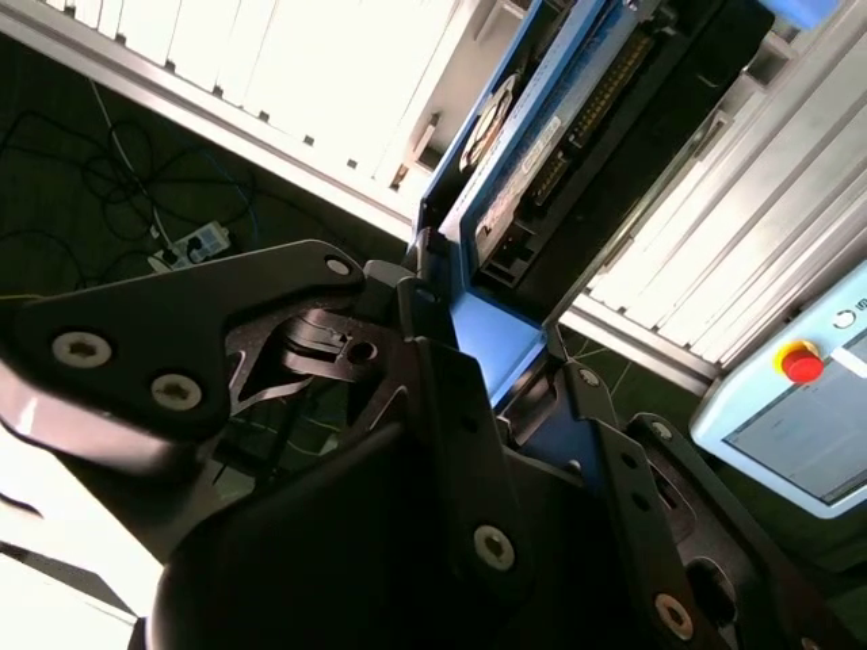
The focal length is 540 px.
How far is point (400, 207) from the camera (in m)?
0.466
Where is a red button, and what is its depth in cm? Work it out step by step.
Pixel: (802, 366)
Edge pixels: (802, 348), (802, 382)
Size in the image = 382 - 348 = 34 px
Real size ≈ 2.9 cm
Distance = focal length * real size / size in the image = 540 * 2.9 / 34 = 46.1 cm
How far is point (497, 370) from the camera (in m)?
0.139
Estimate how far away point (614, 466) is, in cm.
9.4
